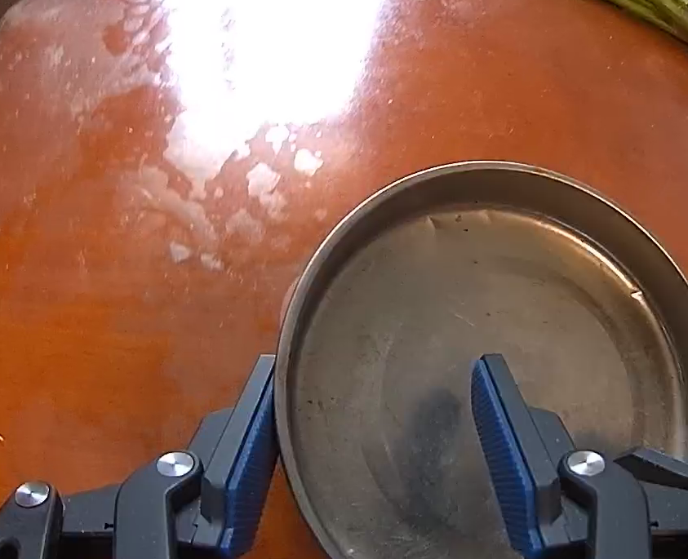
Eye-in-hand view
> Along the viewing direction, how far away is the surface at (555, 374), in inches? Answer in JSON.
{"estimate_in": 5.5}
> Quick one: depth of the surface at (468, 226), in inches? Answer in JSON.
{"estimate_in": 5.9}
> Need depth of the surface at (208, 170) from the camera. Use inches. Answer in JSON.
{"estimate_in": 8.7}
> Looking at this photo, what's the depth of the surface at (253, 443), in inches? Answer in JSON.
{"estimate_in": 3.6}
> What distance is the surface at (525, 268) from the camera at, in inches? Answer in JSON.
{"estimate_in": 5.9}
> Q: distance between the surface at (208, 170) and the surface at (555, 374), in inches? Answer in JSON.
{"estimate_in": 6.6}
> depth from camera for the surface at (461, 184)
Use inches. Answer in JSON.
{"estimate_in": 5.7}
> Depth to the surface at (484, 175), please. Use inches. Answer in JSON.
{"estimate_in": 5.7}
